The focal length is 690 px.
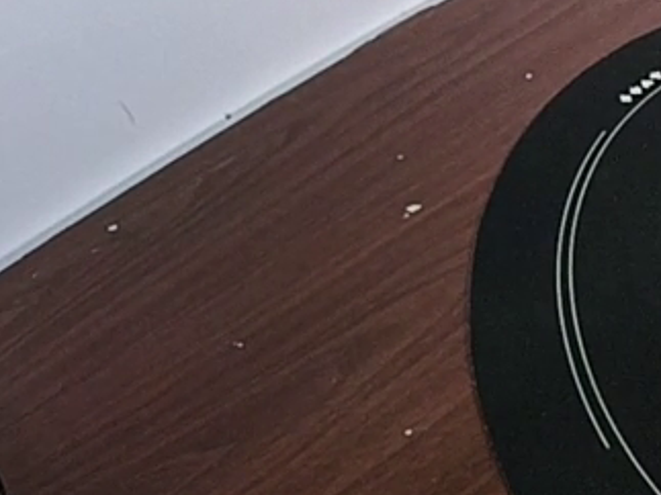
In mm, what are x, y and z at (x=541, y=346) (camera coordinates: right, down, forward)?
(100, 48, 316)

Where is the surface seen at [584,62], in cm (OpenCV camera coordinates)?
(17.7, -12.6, 44.5)

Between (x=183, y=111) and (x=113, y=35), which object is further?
(x=183, y=111)

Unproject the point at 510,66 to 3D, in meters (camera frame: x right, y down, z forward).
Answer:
(0.129, -0.127, 0.466)

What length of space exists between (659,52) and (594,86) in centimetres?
6.1

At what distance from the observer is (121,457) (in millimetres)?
342

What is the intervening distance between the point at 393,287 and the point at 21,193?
0.301 meters

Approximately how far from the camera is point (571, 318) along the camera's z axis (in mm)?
320

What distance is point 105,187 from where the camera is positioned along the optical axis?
509mm

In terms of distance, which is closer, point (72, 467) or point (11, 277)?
point (72, 467)

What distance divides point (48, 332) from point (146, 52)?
8.38 inches

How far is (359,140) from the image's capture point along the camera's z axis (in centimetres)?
46.0

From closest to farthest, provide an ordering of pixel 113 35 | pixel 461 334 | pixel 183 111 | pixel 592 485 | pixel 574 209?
pixel 592 485 < pixel 461 334 < pixel 574 209 < pixel 113 35 < pixel 183 111

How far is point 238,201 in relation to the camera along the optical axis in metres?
0.453

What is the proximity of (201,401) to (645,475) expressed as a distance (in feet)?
0.723

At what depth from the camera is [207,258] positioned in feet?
1.390

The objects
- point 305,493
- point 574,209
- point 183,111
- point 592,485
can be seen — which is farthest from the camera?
point 183,111

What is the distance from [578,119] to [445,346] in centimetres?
17.7

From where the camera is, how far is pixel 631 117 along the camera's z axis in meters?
0.396

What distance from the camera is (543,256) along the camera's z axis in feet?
1.147

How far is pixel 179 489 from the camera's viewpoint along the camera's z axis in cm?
32.1

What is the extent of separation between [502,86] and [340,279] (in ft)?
0.599
